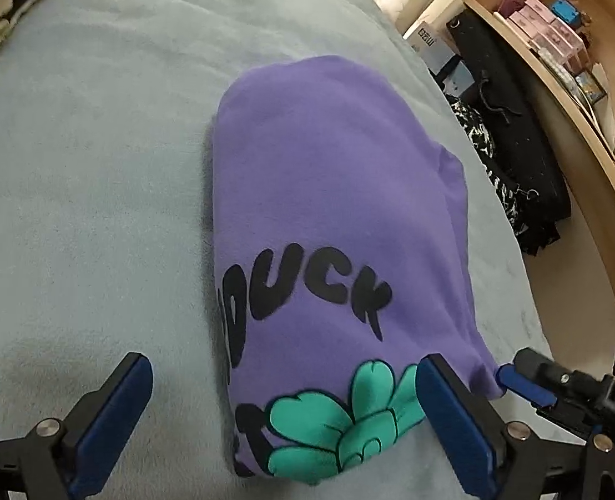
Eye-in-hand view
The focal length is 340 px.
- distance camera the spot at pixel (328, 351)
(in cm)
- I'd say 14.9 centimetres.
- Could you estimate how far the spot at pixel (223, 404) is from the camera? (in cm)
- It's roughly 17.0 centimetres from the lens.
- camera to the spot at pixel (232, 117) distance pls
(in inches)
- 8.7 inches or so.
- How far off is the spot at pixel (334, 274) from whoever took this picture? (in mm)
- 166 millimetres.
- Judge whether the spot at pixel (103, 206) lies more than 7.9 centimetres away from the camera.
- yes
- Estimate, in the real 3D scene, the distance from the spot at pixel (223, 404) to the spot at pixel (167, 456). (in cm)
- 4.4 centimetres or so.
